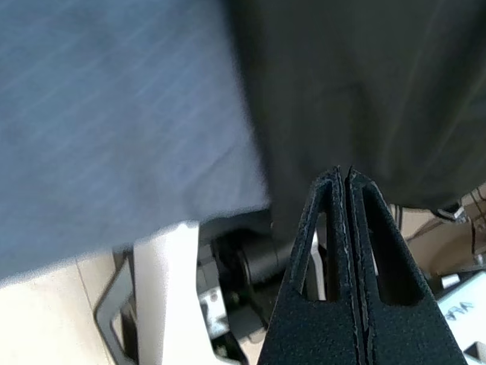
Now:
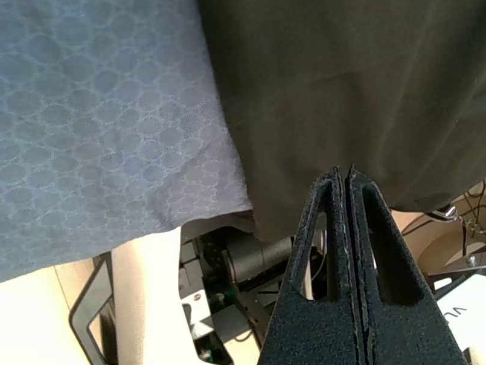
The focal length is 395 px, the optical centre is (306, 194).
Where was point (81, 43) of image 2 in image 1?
[134, 61]
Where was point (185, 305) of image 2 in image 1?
[202, 305]
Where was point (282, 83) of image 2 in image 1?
[298, 91]
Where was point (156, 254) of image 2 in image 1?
[176, 254]
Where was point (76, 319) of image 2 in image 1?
[101, 316]
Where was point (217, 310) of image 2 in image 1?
[232, 310]
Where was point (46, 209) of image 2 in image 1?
[99, 200]
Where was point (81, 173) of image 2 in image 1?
[128, 169]
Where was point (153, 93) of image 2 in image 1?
[189, 101]
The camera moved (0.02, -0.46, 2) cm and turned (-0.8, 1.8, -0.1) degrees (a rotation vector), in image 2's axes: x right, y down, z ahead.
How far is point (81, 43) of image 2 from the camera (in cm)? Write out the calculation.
In image 1: (134, 61)
Lens distortion: small
Corrected for the turn = (134, 61) rotated by (0.8, -1.8, 0.1) degrees = (118, 53)
Shift in x = 118 − 81 = 37 px
Pixels from centre = 118 − 306 = -188 px
Depth = (focal length × move right − pixels from centre × move ahead) ÷ shift = (395 × 0.02 − (-188) × 2) ÷ 37 = (7.9 − (-376)) ÷ 37 = 383.9 ÷ 37 = 10.4 cm
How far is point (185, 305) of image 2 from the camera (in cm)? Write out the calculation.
In image 1: (202, 305)
Lens distortion: small
Corrected for the turn = (202, 305) rotated by (0.8, -1.8, 0.1) degrees = (189, 300)
Shift in y = 300 − 305 = -5 px, too small to triangulate
Estimated depth ≈ 60.1 cm
